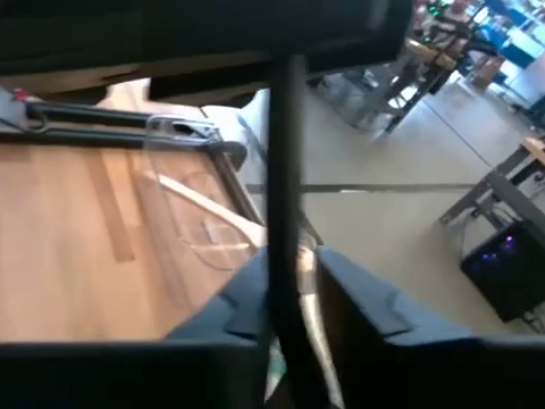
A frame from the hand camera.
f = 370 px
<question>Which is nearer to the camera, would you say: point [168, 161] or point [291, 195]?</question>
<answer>Point [291, 195].</answer>
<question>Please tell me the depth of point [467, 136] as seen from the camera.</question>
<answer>Approximately 4.36 m.</answer>
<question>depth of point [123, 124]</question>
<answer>Approximately 0.60 m.</answer>
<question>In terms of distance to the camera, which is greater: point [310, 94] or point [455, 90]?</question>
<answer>Point [455, 90].</answer>
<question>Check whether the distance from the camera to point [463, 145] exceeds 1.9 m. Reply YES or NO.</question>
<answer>YES.</answer>
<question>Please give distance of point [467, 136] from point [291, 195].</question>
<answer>Approximately 4.91 m.</answer>
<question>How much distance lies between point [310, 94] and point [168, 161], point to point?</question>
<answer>Approximately 3.08 m.</answer>
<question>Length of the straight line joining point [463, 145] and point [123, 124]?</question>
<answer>Approximately 4.62 m.</answer>
